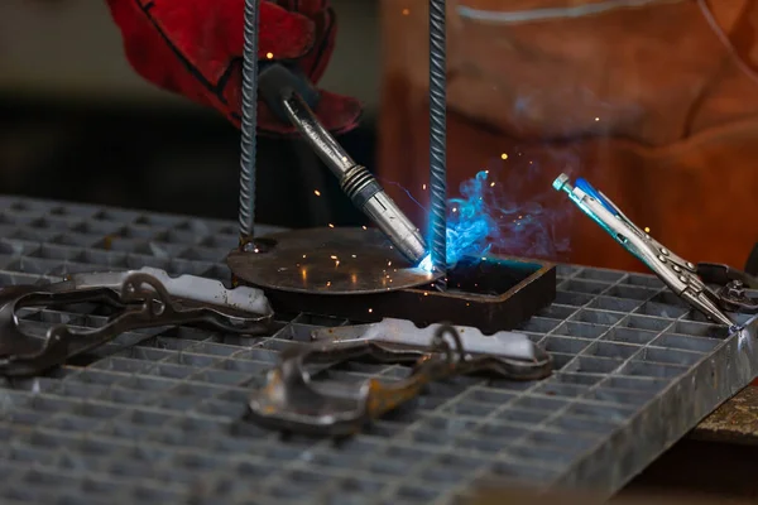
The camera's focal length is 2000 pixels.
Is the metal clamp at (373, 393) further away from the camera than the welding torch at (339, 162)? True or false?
false
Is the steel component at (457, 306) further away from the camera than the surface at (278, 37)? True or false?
false
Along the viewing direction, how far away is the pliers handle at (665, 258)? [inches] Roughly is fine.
62 in
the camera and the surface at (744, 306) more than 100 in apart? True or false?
false
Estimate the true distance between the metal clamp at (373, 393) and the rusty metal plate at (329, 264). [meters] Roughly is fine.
0.26 m
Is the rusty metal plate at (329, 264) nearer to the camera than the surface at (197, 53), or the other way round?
the rusty metal plate at (329, 264)
